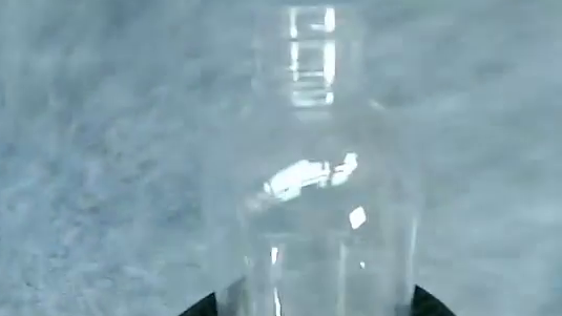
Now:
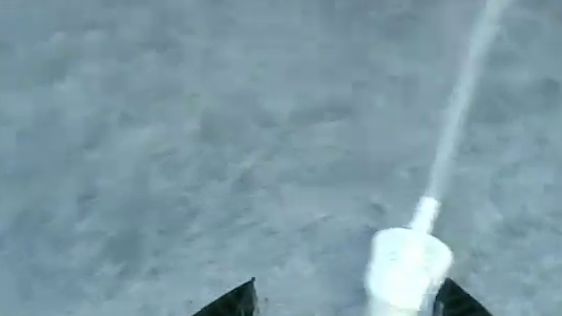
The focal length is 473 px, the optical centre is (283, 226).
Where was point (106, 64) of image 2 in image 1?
[444, 20]
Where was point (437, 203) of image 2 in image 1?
out of view
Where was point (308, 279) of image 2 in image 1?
[538, 276]
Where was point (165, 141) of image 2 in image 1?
[465, 111]
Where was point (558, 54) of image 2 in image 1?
out of view
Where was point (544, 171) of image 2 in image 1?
out of view
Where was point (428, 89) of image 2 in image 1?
out of view
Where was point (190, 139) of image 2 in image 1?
[492, 114]
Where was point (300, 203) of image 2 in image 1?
out of view
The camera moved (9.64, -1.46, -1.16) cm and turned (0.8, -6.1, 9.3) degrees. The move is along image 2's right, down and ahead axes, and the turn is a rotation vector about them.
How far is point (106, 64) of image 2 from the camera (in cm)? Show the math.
In image 1: (444, 20)
Lens distortion: small
With the camera's turn undone = (444, 20) rotated by (-0.8, 6.1, -9.3) degrees = (464, -8)
Shift in x = 464 - 106 = 358 px
Pixels from centre = 464 - 283 = 181 px
Depth = (focal length × move right - pixels from centre × move ahead) / shift = (473 × 9.64 - 181 × (-1.16)) / 358 = (4559.72 - (-209.96)) / 358 = 4769.68 / 358 = 13.3 cm
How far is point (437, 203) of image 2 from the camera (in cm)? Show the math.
In image 1: out of view, so can't triangulate
Depth ≈ 14.9 cm
